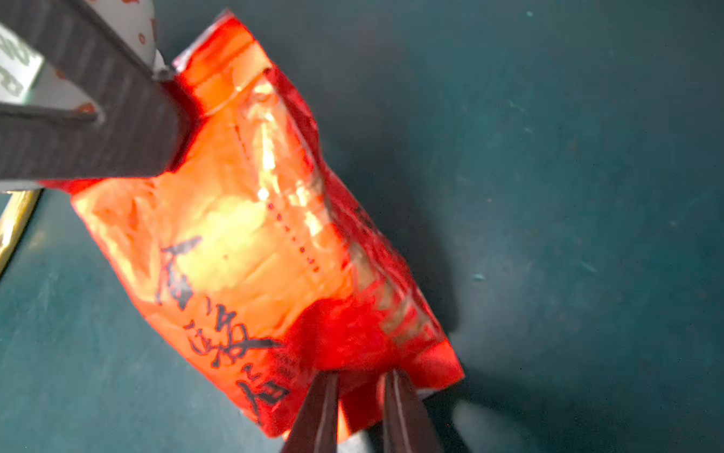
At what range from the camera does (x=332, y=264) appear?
0.077 meters

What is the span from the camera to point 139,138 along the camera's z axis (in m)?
0.067

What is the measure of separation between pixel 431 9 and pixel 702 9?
0.070 metres

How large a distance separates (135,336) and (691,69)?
7.86 inches

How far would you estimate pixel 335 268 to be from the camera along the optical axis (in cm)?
7.7

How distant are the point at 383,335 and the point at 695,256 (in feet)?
0.236

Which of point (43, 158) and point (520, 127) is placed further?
point (520, 127)

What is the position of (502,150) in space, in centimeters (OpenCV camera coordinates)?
(4.0, -2.1, 10.4)

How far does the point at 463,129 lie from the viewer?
10.9 cm

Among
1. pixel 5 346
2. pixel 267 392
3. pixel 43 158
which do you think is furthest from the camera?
pixel 5 346

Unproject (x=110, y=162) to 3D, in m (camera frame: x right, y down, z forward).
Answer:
(-0.048, -0.012, 0.067)

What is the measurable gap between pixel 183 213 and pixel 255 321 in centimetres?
2.6

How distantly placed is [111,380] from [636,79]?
20.6 cm

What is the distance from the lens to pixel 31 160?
61mm

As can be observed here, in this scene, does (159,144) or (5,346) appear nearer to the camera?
(159,144)

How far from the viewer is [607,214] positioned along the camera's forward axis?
0.092 meters

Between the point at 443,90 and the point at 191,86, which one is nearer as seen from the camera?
the point at 191,86

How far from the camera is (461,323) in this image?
102 mm

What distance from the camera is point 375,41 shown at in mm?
124

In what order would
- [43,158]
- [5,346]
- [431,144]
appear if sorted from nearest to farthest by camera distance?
[43,158]
[431,144]
[5,346]

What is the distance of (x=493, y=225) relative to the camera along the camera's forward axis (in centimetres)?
10.2

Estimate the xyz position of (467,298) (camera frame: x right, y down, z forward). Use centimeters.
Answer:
(2.9, 1.8, 10.2)
